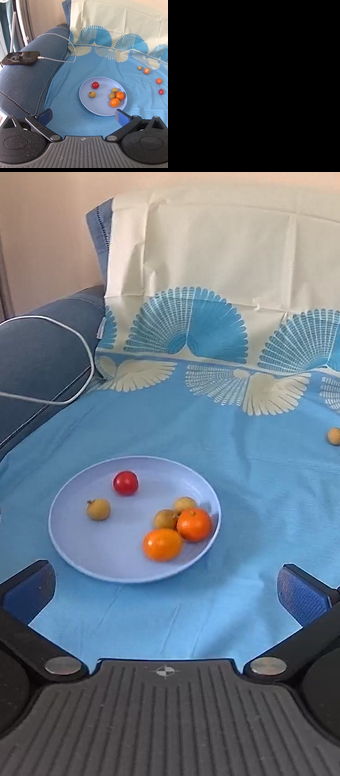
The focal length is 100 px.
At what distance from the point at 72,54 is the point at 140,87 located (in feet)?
1.51

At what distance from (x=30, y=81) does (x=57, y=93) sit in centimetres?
14.2

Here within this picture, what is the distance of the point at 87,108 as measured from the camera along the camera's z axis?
321mm

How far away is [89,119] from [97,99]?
90 millimetres

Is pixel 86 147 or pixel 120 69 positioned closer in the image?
pixel 86 147

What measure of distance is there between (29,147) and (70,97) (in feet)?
1.12

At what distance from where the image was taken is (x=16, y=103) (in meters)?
0.21

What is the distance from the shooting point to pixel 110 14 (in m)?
0.52

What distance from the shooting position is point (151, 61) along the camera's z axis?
596 millimetres

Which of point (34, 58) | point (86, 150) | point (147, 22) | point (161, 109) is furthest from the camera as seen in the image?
point (147, 22)

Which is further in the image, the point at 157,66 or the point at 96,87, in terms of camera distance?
the point at 157,66

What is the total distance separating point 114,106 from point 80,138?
31.0 centimetres

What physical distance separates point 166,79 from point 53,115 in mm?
708

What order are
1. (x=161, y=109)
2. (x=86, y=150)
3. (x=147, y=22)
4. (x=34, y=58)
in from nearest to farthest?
(x=86, y=150)
(x=34, y=58)
(x=161, y=109)
(x=147, y=22)

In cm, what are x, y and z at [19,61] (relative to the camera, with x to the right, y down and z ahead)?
(-22.6, -8.2, 28.0)

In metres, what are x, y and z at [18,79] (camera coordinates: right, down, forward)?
(-0.202, -0.016, 0.249)

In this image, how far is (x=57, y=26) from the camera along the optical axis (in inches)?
25.81

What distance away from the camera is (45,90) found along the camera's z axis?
14.78 inches

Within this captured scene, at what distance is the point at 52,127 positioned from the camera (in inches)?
11.65

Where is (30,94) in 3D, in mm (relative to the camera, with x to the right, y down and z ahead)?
(-170, 32, 271)

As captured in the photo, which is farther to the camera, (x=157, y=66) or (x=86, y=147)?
(x=157, y=66)

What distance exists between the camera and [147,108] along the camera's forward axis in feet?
1.12

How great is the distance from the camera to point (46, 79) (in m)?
0.38
